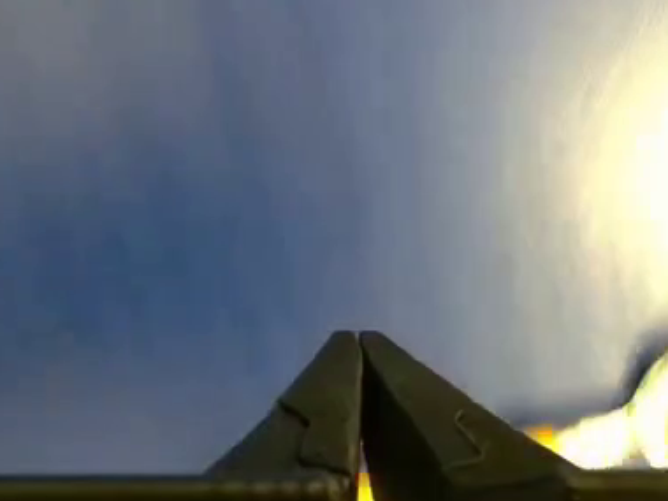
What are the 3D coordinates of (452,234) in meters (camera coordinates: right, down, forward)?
(0.033, -0.004, 0.162)

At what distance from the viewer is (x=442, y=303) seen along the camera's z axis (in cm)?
16.4

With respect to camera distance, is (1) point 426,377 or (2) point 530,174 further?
(2) point 530,174

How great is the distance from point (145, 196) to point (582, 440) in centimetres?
15.5

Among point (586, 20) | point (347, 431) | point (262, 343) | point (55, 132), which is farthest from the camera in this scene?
point (586, 20)

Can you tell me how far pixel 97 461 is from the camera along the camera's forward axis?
0.451 ft

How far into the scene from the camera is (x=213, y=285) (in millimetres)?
142

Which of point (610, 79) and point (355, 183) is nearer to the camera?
point (355, 183)

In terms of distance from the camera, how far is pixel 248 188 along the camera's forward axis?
5.59 inches

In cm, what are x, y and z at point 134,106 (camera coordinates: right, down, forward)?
(-4.6, -3.4, 13.1)

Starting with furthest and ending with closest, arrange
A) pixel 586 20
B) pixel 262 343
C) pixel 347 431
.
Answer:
pixel 586 20 → pixel 262 343 → pixel 347 431

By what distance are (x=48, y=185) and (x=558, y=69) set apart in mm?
141

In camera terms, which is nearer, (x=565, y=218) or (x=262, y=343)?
(x=262, y=343)

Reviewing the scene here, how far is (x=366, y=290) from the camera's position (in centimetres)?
15.5

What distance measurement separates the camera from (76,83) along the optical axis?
12.6cm

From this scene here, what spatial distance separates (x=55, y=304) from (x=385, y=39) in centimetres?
10.5

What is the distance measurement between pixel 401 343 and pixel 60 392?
89mm

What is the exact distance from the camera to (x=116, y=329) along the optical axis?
136 millimetres

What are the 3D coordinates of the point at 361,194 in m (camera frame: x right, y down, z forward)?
(0.007, -0.015, 0.152)

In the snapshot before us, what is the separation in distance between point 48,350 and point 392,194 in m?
0.095

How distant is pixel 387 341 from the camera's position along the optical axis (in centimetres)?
10.0

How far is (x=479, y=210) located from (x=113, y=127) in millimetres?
100

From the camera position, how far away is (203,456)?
0.146 meters
